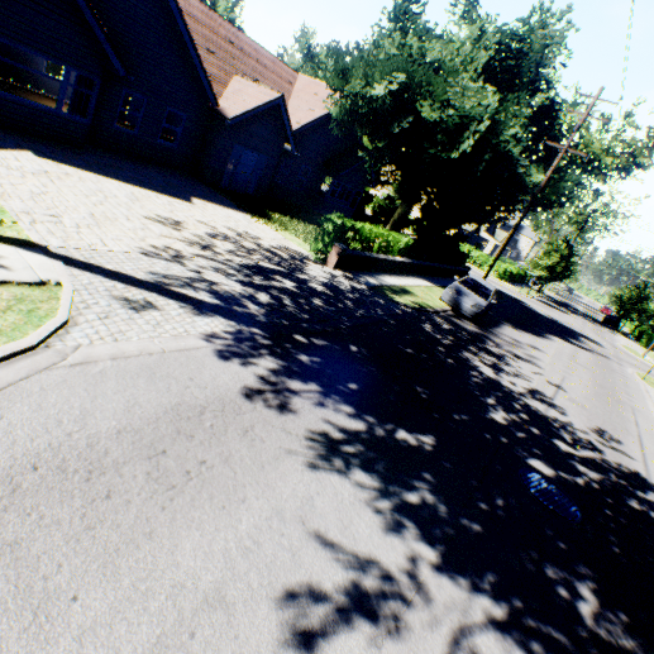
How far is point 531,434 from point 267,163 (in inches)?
728

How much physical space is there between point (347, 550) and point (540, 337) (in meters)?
22.1

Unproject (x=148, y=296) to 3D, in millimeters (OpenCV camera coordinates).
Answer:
(-3241, -571, 7289)

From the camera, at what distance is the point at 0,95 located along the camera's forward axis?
12.1 m

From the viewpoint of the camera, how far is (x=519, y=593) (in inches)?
205

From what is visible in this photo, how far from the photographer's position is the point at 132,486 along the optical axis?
406 cm

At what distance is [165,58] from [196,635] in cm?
1934

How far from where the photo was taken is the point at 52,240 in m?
7.60

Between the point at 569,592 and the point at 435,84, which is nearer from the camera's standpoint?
the point at 569,592

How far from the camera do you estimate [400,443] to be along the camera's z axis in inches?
272

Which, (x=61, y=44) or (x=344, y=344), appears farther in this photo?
(x=61, y=44)

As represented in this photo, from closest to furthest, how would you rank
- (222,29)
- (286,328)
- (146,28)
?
(286,328) < (146,28) < (222,29)

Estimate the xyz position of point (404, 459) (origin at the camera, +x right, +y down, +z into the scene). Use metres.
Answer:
(1.21, 2.06, 6.55)

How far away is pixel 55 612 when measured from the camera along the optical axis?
3.00m

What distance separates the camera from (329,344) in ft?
29.9

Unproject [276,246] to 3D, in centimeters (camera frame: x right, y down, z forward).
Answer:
(-188, -304, 1480)

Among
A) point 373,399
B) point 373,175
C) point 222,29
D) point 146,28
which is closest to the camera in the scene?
point 373,399

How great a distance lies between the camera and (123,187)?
499 inches

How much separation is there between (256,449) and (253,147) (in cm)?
1892

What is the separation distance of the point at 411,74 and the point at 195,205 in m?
11.7

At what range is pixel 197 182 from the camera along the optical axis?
18.7 m

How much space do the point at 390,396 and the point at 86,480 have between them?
5597 mm
